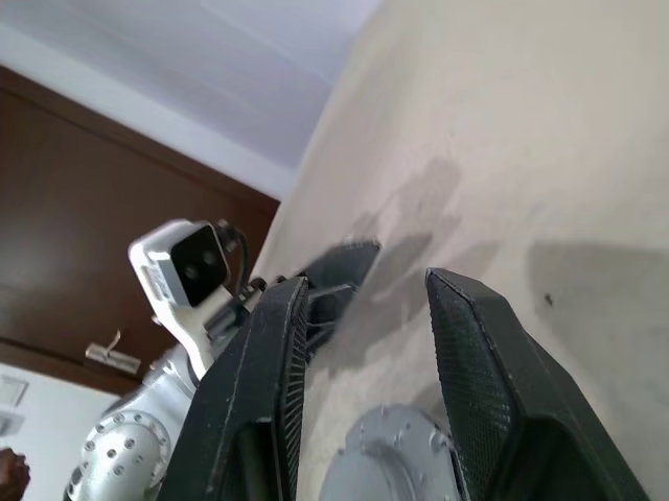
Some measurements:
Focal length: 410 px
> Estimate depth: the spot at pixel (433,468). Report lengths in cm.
Depth: 15.0 centimeters.
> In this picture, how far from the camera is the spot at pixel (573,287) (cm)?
About 14.5 centimeters from the camera.
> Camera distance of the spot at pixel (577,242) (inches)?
I'd estimate 6.0 inches.
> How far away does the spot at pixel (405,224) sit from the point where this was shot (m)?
Approximately 0.287 meters.
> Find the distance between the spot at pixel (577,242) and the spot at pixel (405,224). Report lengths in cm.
14.1 centimeters or so.
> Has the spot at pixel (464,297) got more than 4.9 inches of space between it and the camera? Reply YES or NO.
NO
